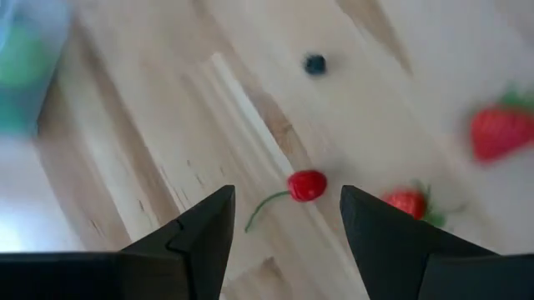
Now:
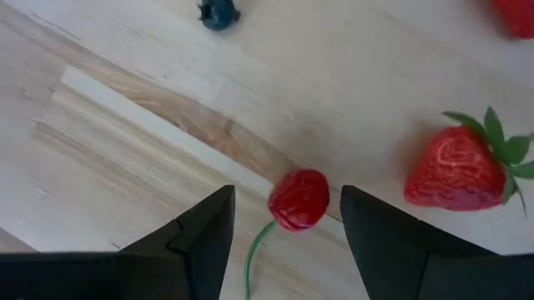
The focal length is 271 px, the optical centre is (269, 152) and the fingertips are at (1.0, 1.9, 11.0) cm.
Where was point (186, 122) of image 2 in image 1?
[265, 114]
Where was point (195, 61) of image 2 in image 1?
[289, 84]
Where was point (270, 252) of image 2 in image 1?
[274, 210]
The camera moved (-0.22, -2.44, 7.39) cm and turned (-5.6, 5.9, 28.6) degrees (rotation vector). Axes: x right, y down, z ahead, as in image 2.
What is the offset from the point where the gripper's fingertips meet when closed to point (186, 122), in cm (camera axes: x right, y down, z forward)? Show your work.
Same point in image 1: (265, 114)
Lens distortion: small
Corrected for the turn = (265, 114) rotated by (5.6, -5.9, -28.6) degrees = (213, 101)
Disparity in x = 213 - 186 = 27 px
Pixels from centre = 213 - 269 = -56 px
Depth = (focal length · move right - pixels from centre · move ahead) / disparity = (271 · (-0.22) - (-56) · 7.39) / 27 = (-59.62 - (-413.84)) / 27 = 354.22 / 27 = 13.1 cm
Right of the camera = (x - centre x) · depth / focal length = (186 - 269) · 13.1 / 271 = -4.0 cm
Down from the camera = (y - centre y) · depth / focal length = (122 - 152) · 13.1 / 271 = -1.5 cm
From the fingertips = (right, down, depth) - fingertips = (-4.0, -1.5, 13.1) - (1.0, 1.9, 11.0) = (-5.0, -3.4, 2.1) cm
Is that point where the fingertips would close? no
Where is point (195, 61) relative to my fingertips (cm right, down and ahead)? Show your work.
Same point in image 1: (289, 84)
Lens distortion: small
Corrected for the turn = (289, 84) rotated by (5.6, -5.9, -28.6) degrees = (220, 61)
Disparity in x = 220 - 195 = 25 px
Pixels from centre = 220 - 269 = -49 px
Depth = (focal length · move right - pixels from centre · move ahead) / disparity = (271 · (-0.22) - (-49) · 7.39) / 25 = (-59.62 - (-362.11)) / 25 = 302.49 / 25 = 12.1 cm
Right of the camera = (x - centre x) · depth / focal length = (195 - 269) · 12.1 / 271 = -3.3 cm
Down from the camera = (y - centre y) · depth / focal length = (61 - 152) · 12.1 / 271 = -4.1 cm
From the fingertips = (right, down, depth) - fingertips = (-3.3, -4.1, 12.1) - (1.0, 1.9, 11.0) = (-4.3, -6.0, 1.1) cm
Is that point where the fingertips would close? no
